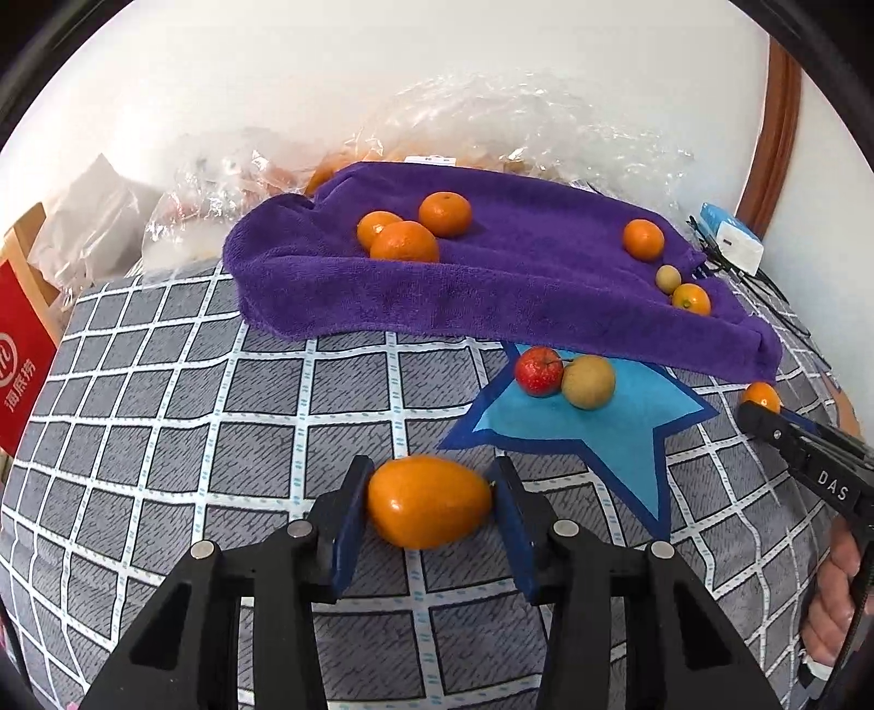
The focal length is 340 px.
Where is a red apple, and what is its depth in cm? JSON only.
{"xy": [538, 371], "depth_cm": 14.4}
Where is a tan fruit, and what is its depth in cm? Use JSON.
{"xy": [590, 378], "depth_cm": 13.8}
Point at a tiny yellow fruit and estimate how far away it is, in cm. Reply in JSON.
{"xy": [669, 277], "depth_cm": 21.1}
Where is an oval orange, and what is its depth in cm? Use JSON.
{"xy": [423, 501], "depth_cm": 9.1}
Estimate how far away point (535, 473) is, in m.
0.127
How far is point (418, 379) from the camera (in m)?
0.156
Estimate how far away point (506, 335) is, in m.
0.170
